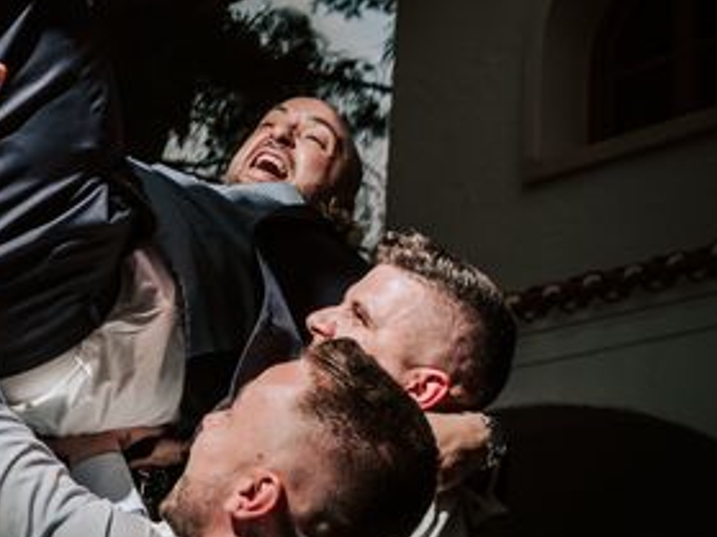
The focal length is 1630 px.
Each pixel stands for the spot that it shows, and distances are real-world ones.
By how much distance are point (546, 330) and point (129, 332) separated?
5040 mm

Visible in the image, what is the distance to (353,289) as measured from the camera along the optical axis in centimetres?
255

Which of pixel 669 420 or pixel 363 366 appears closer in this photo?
pixel 363 366

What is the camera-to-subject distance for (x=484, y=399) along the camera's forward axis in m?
2.52

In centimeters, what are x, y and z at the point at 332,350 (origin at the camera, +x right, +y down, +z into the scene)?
(-3, 10, 199)

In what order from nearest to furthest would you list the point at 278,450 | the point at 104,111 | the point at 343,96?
the point at 278,450
the point at 104,111
the point at 343,96

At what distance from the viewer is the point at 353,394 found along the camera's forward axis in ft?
6.26

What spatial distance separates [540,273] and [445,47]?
5.58 feet

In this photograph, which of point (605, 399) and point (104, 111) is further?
point (605, 399)

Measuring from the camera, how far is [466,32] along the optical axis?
9109 mm

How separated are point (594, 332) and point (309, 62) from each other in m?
4.41

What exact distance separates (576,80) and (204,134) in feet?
10.1

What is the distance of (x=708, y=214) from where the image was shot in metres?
7.53

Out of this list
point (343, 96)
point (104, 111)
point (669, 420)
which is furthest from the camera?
point (343, 96)

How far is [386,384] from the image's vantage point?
1.94 m

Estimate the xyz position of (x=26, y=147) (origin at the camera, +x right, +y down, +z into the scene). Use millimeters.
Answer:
(-515, -188, 2522)

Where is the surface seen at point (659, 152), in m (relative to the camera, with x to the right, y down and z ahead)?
(1.45, -0.56, 7.86)

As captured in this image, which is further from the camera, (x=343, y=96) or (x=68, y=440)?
(x=343, y=96)

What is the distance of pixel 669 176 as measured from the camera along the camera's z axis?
25.5ft

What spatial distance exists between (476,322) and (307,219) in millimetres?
597

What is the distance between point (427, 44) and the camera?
931 cm

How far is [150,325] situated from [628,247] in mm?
5208

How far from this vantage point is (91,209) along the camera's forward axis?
2608 millimetres
